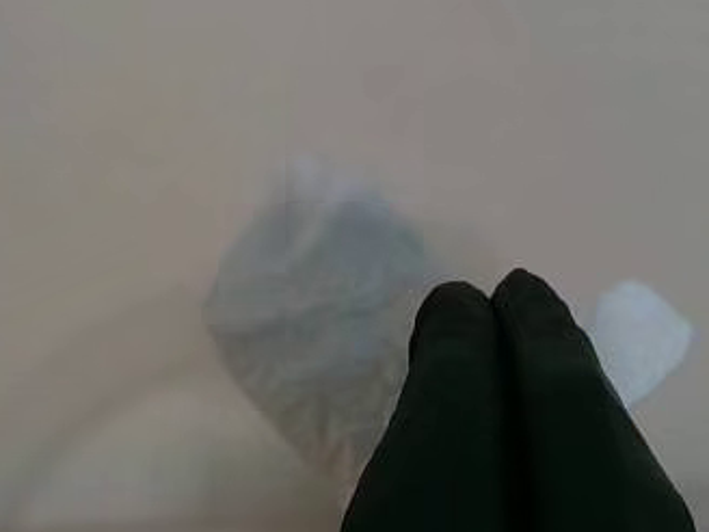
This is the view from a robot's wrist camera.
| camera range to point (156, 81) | 29.0 centimeters |
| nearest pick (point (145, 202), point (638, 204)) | point (638, 204) |
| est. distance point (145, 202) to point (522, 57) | 12.6 centimeters |
